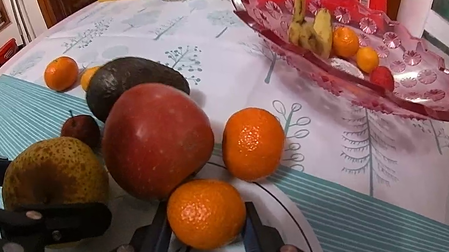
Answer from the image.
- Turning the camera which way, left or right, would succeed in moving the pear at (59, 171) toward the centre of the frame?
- left
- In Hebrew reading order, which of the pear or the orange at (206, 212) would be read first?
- the orange
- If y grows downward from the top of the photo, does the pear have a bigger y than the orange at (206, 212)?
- no
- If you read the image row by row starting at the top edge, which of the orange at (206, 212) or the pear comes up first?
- the pear
